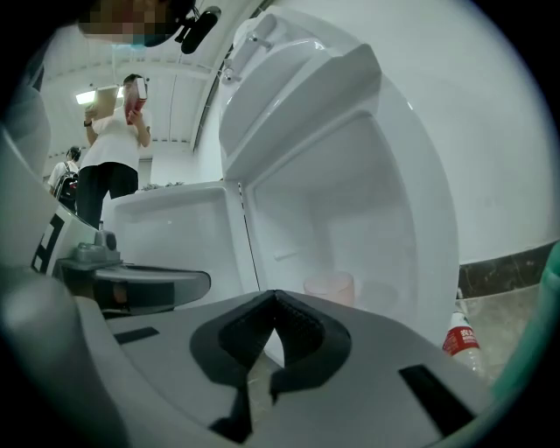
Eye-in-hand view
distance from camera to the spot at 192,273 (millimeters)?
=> 106 millimeters
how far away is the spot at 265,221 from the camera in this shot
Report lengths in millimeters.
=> 260 millimeters
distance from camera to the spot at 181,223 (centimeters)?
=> 23.2 centimeters
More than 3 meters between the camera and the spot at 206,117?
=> no
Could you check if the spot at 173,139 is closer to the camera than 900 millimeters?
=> no
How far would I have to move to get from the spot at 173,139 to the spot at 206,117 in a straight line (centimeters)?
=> 116.3 centimeters
